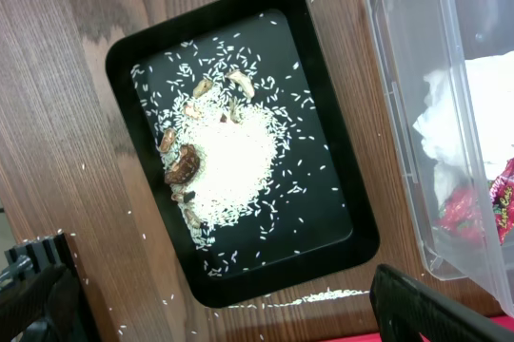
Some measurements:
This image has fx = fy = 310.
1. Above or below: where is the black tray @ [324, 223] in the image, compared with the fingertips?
Above.
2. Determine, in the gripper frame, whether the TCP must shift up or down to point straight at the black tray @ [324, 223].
Down.
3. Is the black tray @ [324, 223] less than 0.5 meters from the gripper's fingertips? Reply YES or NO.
YES.
